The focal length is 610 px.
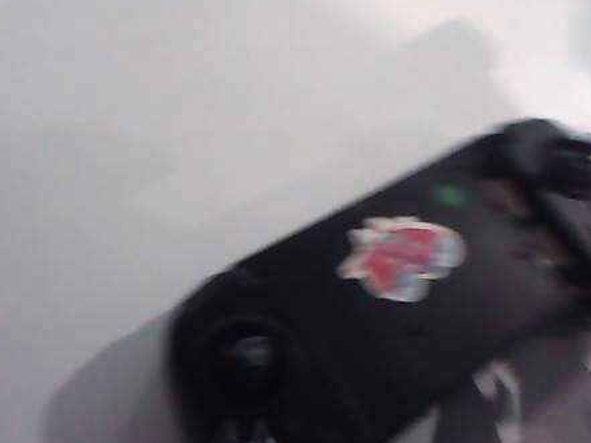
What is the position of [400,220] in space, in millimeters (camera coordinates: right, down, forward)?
(43, -1, 248)

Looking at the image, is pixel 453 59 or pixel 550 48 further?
pixel 550 48

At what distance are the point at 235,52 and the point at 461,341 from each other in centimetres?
16.8

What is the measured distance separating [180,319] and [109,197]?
0.074 meters

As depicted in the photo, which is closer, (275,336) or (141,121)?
(275,336)

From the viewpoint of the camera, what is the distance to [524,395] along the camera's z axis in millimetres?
265

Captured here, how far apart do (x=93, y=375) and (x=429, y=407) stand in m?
0.121

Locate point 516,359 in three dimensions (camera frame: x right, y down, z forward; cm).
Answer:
(9.8, 6.1, 27.1)

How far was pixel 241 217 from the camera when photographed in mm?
260

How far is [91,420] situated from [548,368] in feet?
0.632

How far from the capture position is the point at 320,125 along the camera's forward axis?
29.0cm

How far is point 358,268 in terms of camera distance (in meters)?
0.233

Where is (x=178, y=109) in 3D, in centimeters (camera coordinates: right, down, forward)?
(-5.2, -5.0, 27.1)

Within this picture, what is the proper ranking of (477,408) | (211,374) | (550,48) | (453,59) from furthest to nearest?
(550,48), (453,59), (477,408), (211,374)

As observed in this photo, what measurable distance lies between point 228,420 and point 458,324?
0.099 m

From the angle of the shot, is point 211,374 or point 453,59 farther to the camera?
point 453,59

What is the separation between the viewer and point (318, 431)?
0.195 metres

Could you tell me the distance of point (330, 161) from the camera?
283 millimetres

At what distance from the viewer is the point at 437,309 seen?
236 millimetres

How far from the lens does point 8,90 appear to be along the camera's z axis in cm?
25.1

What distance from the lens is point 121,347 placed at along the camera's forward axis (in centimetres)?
22.6

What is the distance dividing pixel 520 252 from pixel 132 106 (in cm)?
17.8

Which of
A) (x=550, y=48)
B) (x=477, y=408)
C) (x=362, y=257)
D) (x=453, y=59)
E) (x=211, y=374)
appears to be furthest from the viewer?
(x=550, y=48)
